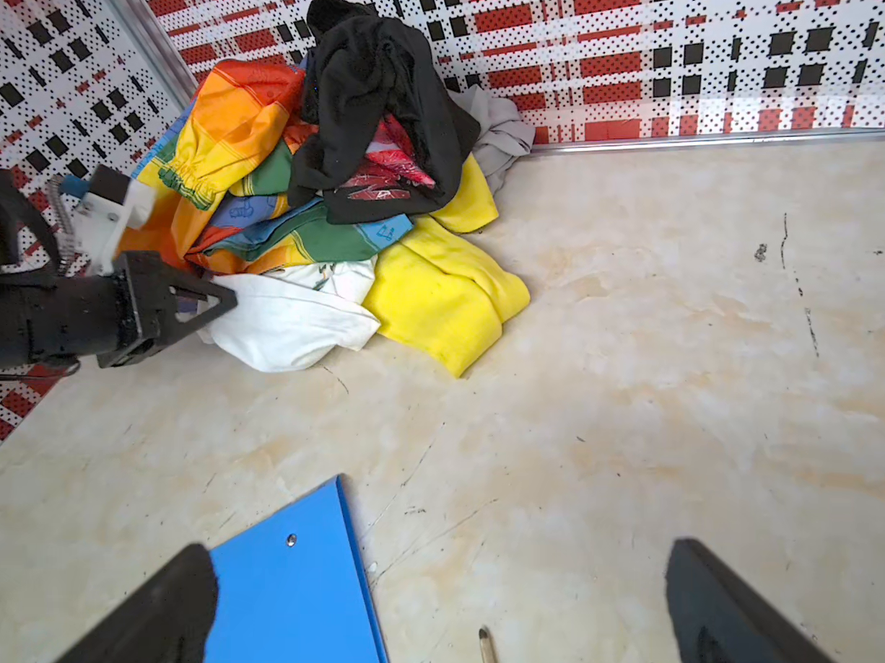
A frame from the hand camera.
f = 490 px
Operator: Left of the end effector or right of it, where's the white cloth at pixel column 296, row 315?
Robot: Left, as far as I can tell.
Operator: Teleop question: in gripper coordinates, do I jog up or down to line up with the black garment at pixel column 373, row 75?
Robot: It's up in the gripper's frame.
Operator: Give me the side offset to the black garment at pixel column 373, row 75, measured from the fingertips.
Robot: Roughly 6.1 centimeters to the left.
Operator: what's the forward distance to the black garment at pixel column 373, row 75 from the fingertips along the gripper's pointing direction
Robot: Approx. 42.9 centimeters.
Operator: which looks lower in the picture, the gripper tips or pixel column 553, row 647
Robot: In the picture, pixel column 553, row 647 appears lower than the gripper tips.
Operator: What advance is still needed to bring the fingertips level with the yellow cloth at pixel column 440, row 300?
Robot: Roughly 32.4 centimeters.
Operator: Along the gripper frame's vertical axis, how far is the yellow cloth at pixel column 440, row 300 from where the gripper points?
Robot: Shift 10.9 centimeters down.
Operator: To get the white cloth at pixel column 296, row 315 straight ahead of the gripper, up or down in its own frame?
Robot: It's down.
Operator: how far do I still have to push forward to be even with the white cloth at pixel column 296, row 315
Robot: Roughly 34.2 centimeters.
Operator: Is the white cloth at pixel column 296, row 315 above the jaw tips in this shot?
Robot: Yes.
